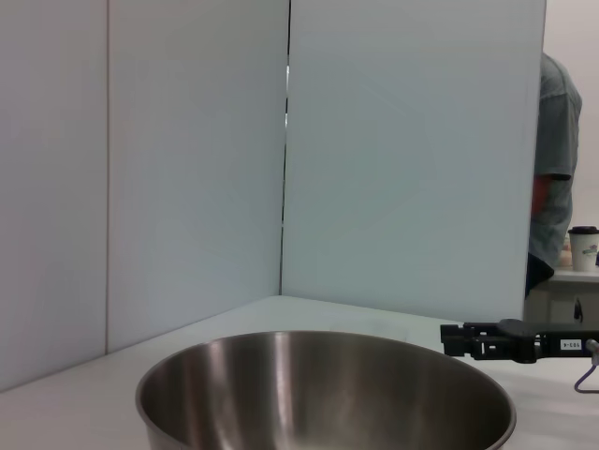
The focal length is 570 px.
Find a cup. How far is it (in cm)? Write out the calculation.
Position in the image: (583, 236)
Edge pixels: (583, 226), (583, 271)
Size in pixels = 271 - 226 = 45 px
True size ~ 13.6 cm
Distance = focal length * true size / size in pixels = 570 * 13.6 / 45 = 172.3 cm
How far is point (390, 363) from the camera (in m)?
0.43
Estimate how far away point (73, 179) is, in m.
0.60
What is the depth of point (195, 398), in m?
0.39
